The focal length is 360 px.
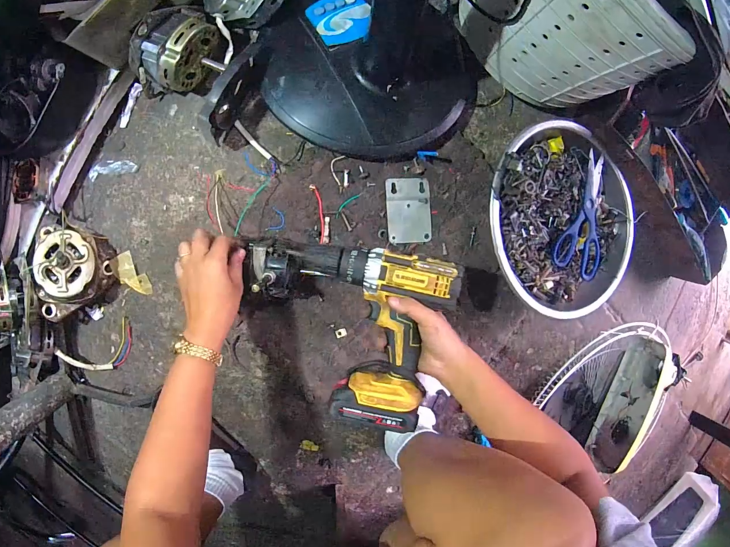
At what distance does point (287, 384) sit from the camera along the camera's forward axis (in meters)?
0.572

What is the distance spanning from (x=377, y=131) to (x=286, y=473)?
616mm

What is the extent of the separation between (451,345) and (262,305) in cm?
30.0

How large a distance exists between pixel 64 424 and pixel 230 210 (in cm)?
67.7

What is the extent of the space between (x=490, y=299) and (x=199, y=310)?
0.461 meters

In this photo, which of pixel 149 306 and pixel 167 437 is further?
pixel 149 306

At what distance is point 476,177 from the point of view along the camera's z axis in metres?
0.530

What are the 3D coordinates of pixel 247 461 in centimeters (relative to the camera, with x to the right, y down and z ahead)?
(-20.9, 35.9, 57.9)

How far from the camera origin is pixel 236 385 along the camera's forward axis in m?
0.563

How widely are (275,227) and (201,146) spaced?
185mm

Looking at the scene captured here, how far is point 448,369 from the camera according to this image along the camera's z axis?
396 mm

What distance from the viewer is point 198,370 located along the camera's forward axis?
341 mm

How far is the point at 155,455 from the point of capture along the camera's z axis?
264 millimetres

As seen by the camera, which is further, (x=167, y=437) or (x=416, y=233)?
(x=416, y=233)

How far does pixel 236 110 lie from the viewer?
19.07 inches

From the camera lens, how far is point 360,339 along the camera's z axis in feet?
1.824

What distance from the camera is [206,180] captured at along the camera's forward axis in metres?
0.507

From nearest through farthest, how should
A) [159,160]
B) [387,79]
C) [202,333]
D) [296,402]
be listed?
[202,333] → [387,79] → [159,160] → [296,402]

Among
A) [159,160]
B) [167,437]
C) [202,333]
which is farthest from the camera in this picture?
[159,160]

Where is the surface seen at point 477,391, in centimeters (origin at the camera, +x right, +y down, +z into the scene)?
(13.3, 13.4, 38.0)

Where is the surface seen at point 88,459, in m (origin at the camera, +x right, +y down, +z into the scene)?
(-0.612, 0.440, 0.543)

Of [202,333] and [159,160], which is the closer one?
[202,333]

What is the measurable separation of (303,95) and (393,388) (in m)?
0.402
